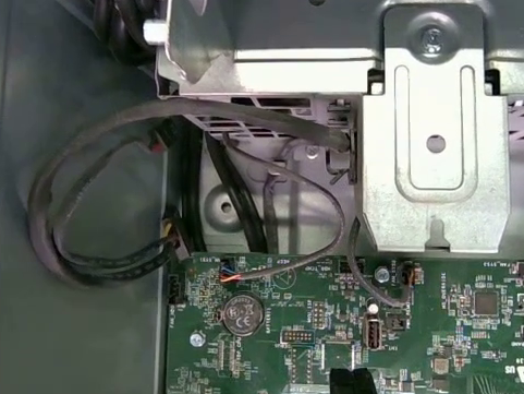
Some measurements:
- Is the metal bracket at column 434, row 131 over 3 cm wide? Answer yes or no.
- yes
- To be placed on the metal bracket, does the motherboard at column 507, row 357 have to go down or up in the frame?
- up
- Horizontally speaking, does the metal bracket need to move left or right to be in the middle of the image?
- left
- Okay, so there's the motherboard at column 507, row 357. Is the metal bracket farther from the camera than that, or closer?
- closer
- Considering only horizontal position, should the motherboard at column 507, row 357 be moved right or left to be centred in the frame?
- left
